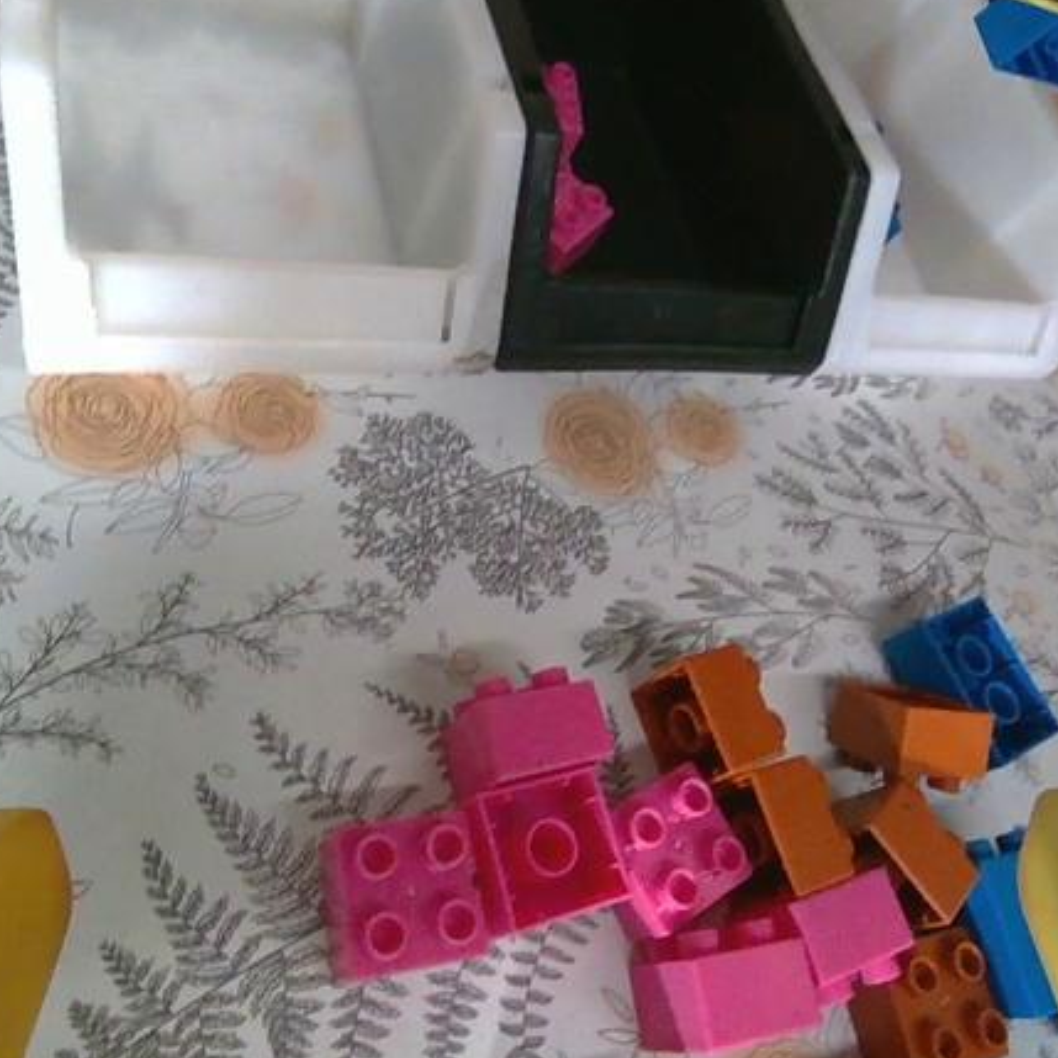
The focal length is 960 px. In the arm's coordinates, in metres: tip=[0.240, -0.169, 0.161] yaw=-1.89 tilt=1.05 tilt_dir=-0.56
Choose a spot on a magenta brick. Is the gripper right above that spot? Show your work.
Magenta brick: at (403, 903)
Spot straight below the gripper: (285, 978)
Error right in the picture ~ 0.020 m
Error up in the picture ~ 0.014 m
Picture right, in the arm's axes = (cos(yaw), sin(yaw)) = (cos(-1.89), sin(-1.89)) = (-0.314, -0.949)
Picture up, in the arm's axes = (-sin(yaw), cos(yaw)) = (0.949, -0.314)
Move = error right * picture right + error up * picture up = 0.020 * (-0.314, -0.949) + 0.014 * (0.949, -0.314) = (0.007, -0.023) m
Goal = tip + move = (0.240, -0.169) + (0.007, -0.023) = (0.247, -0.192) m
Length of the move = sqrt(0.007**2 + (-0.023)**2) = 0.024 m
Lined up (within 0.02 m)? 0.024 >= 0.02, so no
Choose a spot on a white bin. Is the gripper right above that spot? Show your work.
White bin: at (265, 136)
Spot straight below the gripper: (285, 978)
Error right in the picture ~ -0.040 m
Error up in the picture ~ 0.249 m
Picture right, in the arm's axes = (cos(yaw), sin(yaw)) = (cos(-1.89), sin(-1.89)) = (-0.314, -0.949)
Picture up, in the arm's axes = (-sin(yaw), cos(yaw)) = (0.949, -0.314)
Move = error right * picture right + error up * picture up = -0.040 * (-0.314, -0.949) + 0.249 * (0.949, -0.314) = (0.249, -0.040) m
Goal = tip + move = (0.240, -0.169) + (0.249, -0.040) = (0.489, -0.209) m
Length of the move = sqrt(0.249**2 + (-0.040)**2) = 0.252 m
Lined up (within 0.02 m)? 0.252 >= 0.02, so no
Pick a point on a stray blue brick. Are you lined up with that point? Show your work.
Stray blue brick: at (963, 657)
Spot straight below the gripper: (285, 978)
Error right in the picture ~ 0.201 m
Error up in the picture ~ 0.097 m
Picture right, in the arm's axes = (cos(yaw), sin(yaw)) = (cos(-1.89), sin(-1.89)) = (-0.314, -0.949)
Picture up, in the arm's axes = (-sin(yaw), cos(yaw)) = (0.949, -0.314)
Move = error right * picture right + error up * picture up = 0.201 * (-0.314, -0.949) + 0.097 * (0.949, -0.314) = (0.029, -0.221) m
Goal = tip + move = (0.240, -0.169) + (0.029, -0.221) = (0.269, -0.390) m
Length of the move = sqrt(0.029**2 + (-0.221)**2) = 0.223 m
Lined up (within 0.02 m)? 0.223 >= 0.02, so no
